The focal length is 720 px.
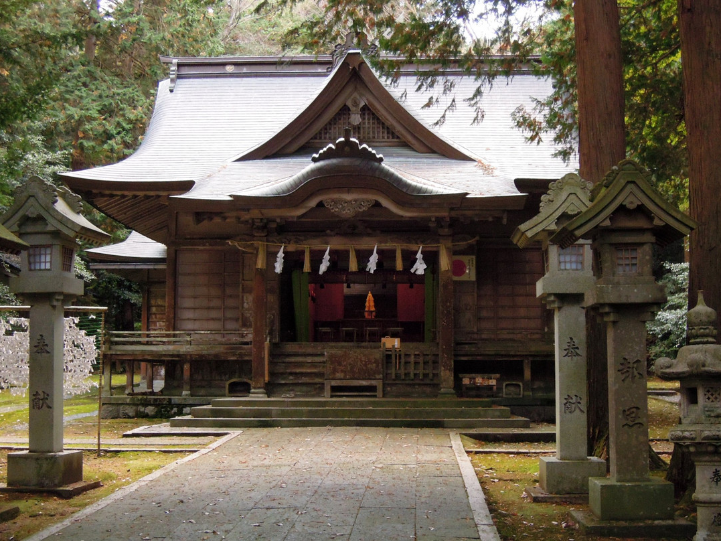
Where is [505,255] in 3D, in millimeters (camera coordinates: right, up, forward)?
(3043, 317, 15181)

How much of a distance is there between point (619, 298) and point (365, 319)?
14.4 metres

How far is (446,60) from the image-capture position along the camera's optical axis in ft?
36.6

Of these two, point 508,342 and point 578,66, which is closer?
point 578,66

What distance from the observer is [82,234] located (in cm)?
805

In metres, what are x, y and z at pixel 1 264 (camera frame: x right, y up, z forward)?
(-3.60, 0.06, 7.24)

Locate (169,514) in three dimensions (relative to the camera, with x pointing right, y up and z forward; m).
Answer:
(-1.71, -2.18, 6.46)

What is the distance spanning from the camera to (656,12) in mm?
10924

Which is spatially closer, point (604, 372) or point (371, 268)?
point (604, 372)

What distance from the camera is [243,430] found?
1214 cm

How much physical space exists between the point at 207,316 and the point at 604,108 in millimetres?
9679

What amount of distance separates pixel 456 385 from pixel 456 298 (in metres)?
1.81

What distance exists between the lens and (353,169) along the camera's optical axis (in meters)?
12.9

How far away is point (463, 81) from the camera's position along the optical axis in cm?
2033

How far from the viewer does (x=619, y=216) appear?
6290mm

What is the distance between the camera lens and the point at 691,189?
7400mm

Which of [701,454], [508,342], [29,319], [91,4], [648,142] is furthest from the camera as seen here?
[91,4]

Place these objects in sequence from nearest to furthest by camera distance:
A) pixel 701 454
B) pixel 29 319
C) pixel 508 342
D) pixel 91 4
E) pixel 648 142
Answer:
pixel 701 454 → pixel 29 319 → pixel 648 142 → pixel 508 342 → pixel 91 4

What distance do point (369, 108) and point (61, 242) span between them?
9.04 metres

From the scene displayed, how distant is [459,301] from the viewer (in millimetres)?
15048

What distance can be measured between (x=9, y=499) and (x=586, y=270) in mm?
6420

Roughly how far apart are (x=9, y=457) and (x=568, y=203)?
21.2 ft

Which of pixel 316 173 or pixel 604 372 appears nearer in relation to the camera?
pixel 604 372
